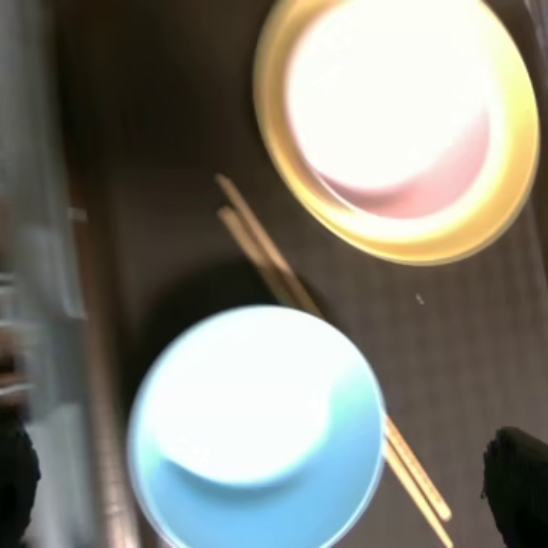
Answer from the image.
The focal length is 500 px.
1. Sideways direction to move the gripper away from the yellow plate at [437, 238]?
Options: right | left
left
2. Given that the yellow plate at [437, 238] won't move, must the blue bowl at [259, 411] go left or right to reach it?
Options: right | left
right
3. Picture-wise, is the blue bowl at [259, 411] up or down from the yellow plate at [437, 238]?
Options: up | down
down
